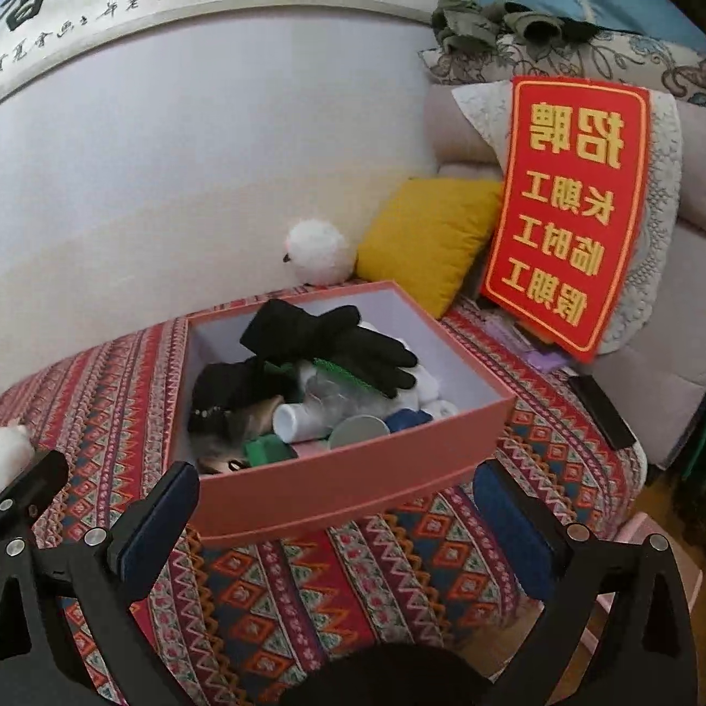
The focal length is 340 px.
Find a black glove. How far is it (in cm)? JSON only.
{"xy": [282, 332], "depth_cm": 38.5}
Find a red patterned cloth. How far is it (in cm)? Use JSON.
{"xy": [239, 621], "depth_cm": 25.5}
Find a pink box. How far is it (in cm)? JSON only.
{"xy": [284, 498], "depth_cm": 28.8}
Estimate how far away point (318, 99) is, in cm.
66.9
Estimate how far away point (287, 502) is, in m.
0.293
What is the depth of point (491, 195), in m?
0.622
